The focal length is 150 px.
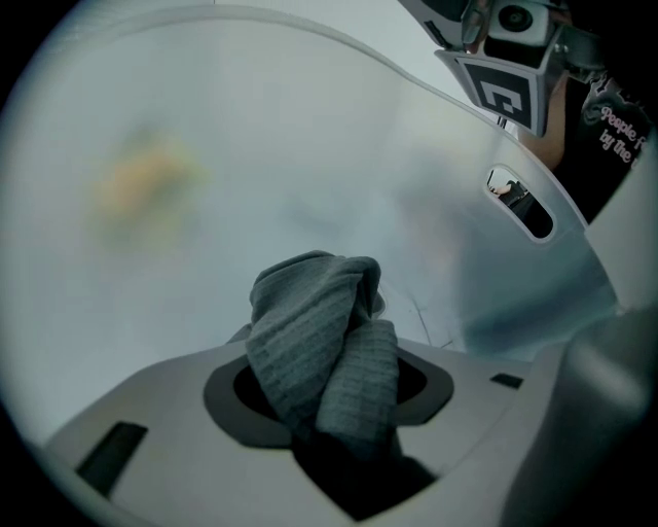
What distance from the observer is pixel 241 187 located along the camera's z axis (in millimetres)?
492

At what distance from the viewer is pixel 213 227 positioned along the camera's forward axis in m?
0.49

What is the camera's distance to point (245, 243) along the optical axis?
50.5 cm

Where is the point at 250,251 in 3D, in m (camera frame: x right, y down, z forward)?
(-0.274, -0.035, 0.506)

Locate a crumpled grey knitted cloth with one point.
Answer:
(314, 330)

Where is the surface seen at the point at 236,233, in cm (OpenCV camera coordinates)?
(-32.8, -10.2, 50.1)

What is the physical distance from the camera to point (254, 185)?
49.3cm

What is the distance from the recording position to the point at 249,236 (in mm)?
506

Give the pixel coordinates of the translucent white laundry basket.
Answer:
[205, 155]

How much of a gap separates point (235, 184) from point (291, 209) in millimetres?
242

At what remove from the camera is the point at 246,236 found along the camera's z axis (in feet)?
1.66

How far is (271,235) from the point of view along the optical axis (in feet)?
1.67

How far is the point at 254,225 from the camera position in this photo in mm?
506

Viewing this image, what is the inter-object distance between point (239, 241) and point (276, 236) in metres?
0.14
